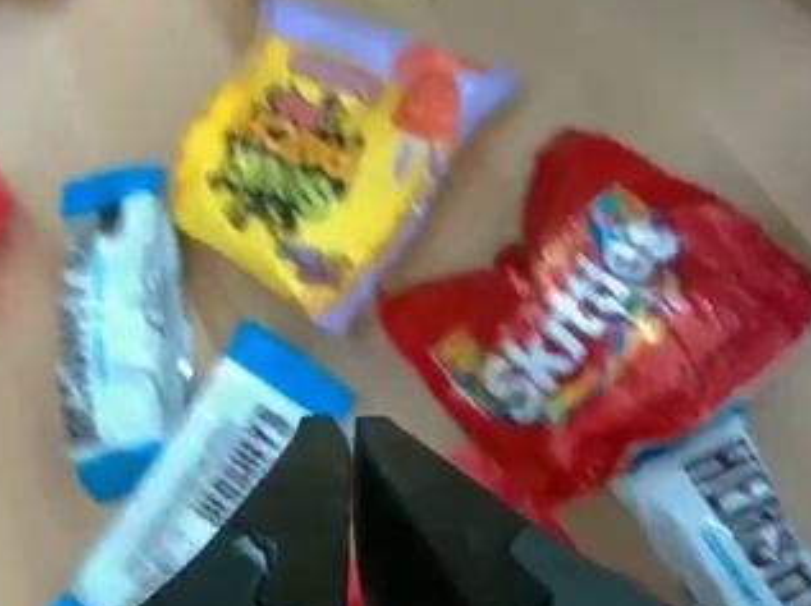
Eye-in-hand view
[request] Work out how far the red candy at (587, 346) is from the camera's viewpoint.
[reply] Estimated at 17.0 centimeters.
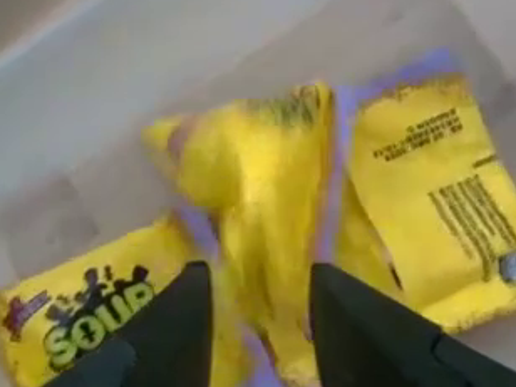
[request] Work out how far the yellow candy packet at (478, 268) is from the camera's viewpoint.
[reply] Estimated at 14.6 centimeters.
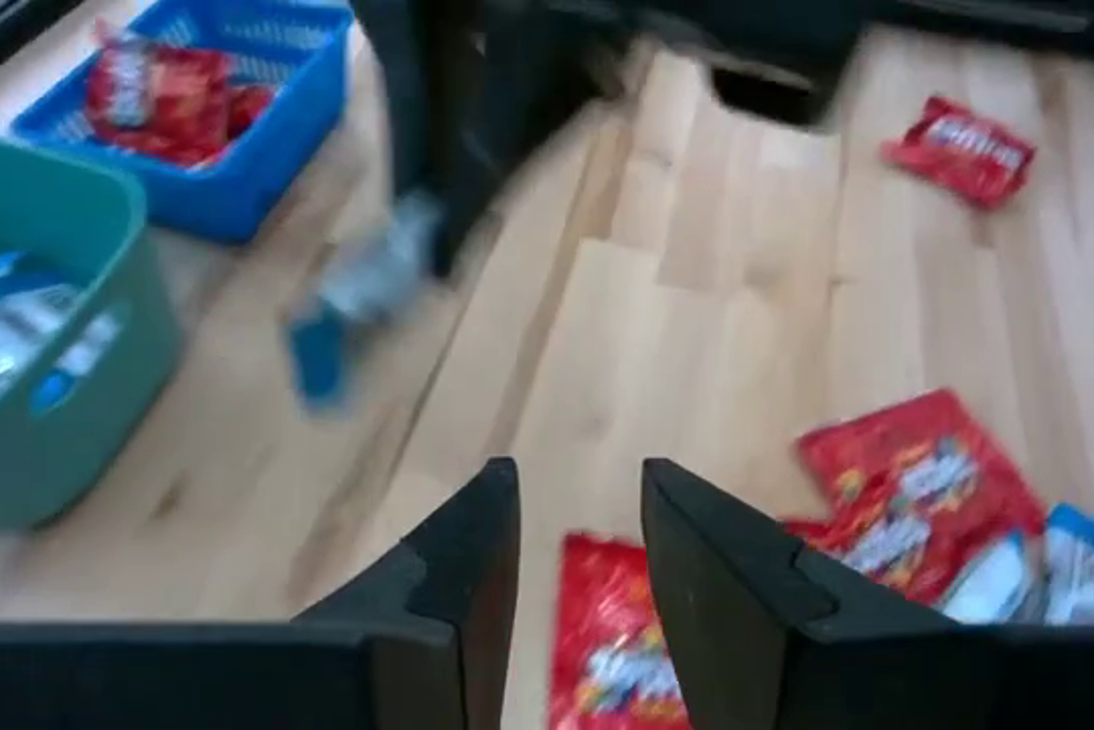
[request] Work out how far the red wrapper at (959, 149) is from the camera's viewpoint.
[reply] Estimated at 38.8 centimeters.
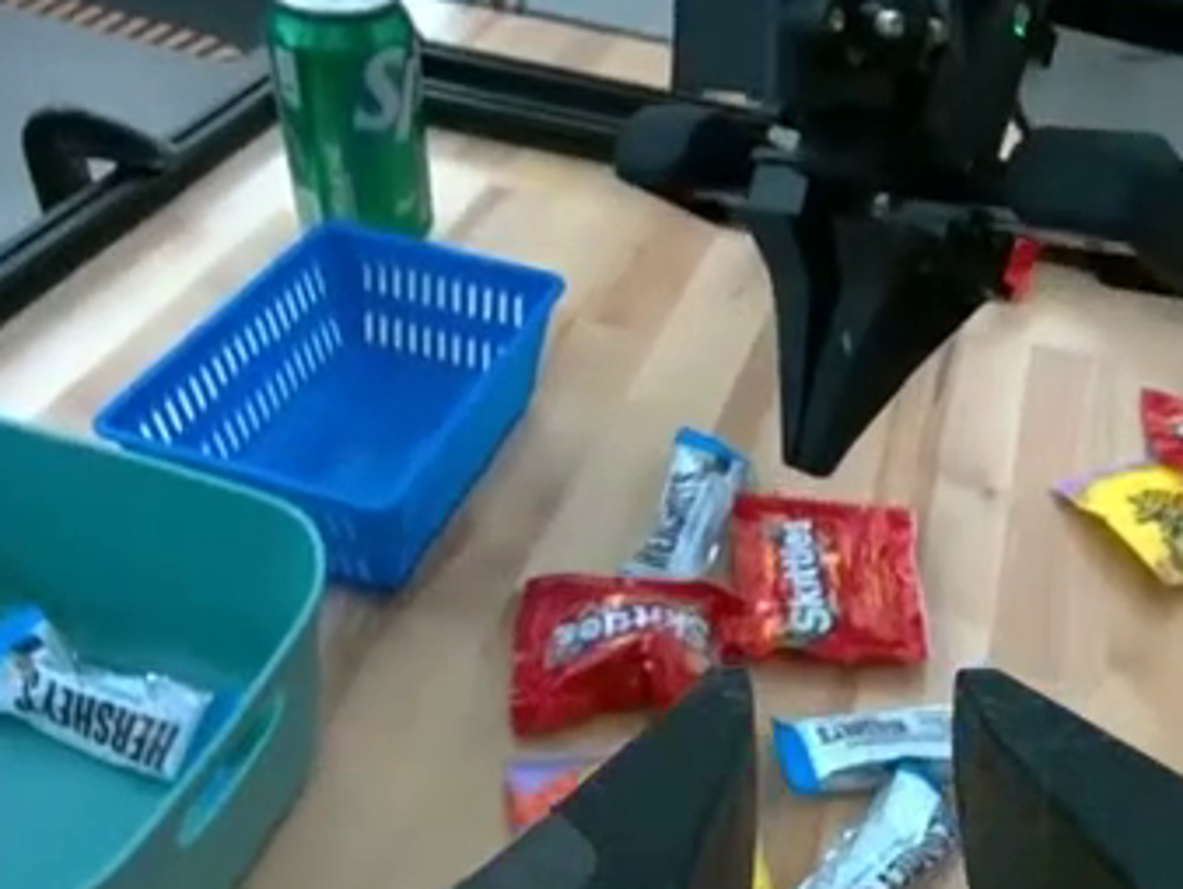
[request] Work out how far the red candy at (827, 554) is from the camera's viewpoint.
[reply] Estimated at 42.9 centimeters.
